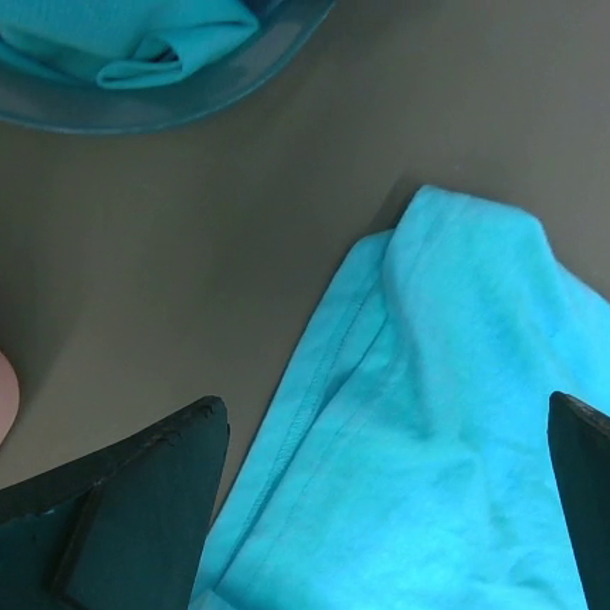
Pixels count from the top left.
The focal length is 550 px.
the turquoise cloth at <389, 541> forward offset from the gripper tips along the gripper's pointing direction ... 0.6 cm
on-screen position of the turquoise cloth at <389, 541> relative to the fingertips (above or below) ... below
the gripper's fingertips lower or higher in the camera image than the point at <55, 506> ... higher
